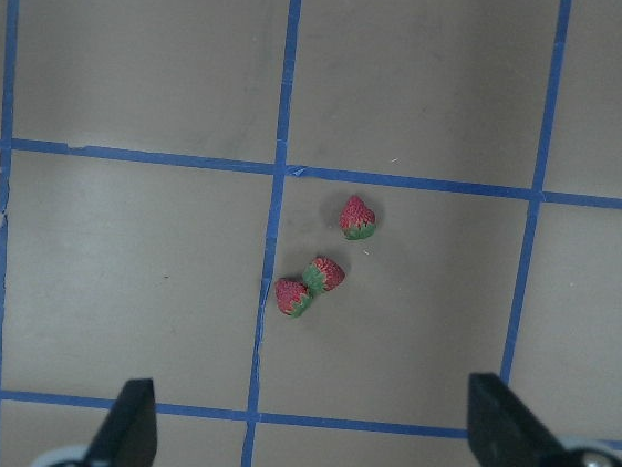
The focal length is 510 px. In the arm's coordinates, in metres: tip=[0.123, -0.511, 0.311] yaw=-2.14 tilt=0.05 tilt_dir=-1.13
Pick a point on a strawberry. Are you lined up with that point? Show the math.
Strawberry: at (358, 218)
Going straight down, the gripper lands at: (277, 245)
Error right in the picture ≈ 0.069 m
Error up in the picture ≈ 0.025 m
Picture right, in the arm's axes = (cos(yaw), sin(yaw)) = (cos(-2.14), sin(-2.14)) = (-0.539, -0.842)
Picture up, in the arm's axes = (-sin(yaw), cos(yaw)) = (0.842, -0.539)
Move = error right · picture right + error up · picture up = 0.069 · (-0.539, -0.842) + 0.025 · (0.842, -0.539) = (-0.016, -0.072) m
New position = tip + move = (0.123, -0.511) + (-0.016, -0.072) = (0.107, -0.583) m
Length of the move = √((-0.016)² + (-0.072)²) = 0.074 m
Lined up (within 0.02 m)? 0.074 ≥ 0.02, so no
